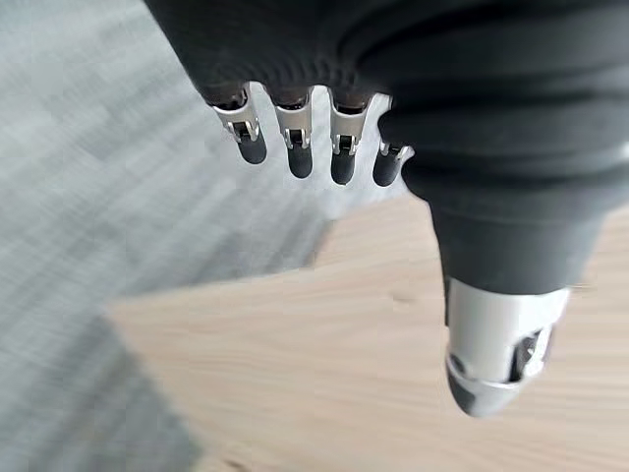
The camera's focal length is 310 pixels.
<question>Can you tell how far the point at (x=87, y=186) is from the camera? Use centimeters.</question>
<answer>60.7 centimeters</answer>
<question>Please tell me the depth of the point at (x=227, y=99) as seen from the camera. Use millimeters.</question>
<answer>123 millimeters</answer>
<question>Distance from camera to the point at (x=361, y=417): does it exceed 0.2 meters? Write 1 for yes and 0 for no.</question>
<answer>1</answer>
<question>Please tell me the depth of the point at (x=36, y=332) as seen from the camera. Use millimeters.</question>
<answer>518 millimeters</answer>
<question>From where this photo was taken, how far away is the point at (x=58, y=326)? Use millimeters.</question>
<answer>541 millimeters</answer>
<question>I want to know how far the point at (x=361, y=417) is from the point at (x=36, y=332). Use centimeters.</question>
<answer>55.7 centimeters</answer>
